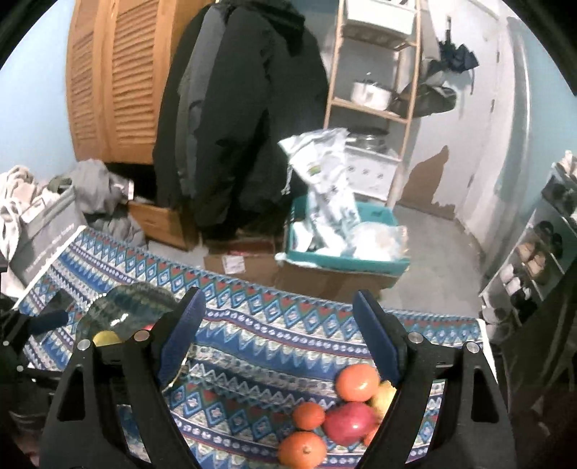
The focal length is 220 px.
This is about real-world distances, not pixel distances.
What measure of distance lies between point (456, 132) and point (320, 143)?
1.388 meters

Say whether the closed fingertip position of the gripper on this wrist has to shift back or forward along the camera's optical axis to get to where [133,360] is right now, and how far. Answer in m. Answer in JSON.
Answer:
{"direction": "back", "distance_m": 0.074}

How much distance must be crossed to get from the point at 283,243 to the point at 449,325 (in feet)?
1.586

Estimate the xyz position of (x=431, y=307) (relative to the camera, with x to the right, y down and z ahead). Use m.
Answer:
(0.732, 0.357, 0.841)

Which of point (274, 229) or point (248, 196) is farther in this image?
point (274, 229)

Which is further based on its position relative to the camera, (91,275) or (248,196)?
(248,196)

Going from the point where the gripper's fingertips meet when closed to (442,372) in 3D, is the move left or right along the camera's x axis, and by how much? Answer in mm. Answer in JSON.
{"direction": "right", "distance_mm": 58}

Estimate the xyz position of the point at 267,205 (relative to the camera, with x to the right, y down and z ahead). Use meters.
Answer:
(-0.037, -0.087, 0.694)

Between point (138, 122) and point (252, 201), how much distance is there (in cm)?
53.8

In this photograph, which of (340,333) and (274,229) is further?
(274,229)

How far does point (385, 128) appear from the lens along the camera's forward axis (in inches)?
33.84

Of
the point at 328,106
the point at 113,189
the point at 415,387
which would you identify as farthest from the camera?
the point at 113,189

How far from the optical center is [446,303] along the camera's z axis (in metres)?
0.858

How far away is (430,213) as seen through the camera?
1538mm

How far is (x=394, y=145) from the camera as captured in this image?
81.1cm

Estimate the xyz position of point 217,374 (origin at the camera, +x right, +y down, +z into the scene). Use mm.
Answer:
(-91, 209, 274)

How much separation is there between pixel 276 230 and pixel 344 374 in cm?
68.4

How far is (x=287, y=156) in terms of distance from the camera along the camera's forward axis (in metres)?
0.510

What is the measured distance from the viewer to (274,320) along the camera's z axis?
1.224 feet

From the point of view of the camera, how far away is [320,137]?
0.548 metres

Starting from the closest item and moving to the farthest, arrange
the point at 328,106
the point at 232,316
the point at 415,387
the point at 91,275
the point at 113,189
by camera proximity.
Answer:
the point at 415,387 → the point at 232,316 → the point at 91,275 → the point at 328,106 → the point at 113,189

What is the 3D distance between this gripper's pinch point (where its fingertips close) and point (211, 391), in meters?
0.247

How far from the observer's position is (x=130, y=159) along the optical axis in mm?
728

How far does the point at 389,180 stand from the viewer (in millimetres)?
707

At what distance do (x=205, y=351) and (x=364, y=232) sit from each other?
1.612 ft

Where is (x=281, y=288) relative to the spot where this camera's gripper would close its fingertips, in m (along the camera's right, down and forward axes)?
(0.006, 0.128, 0.528)

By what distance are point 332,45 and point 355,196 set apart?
0.704 meters
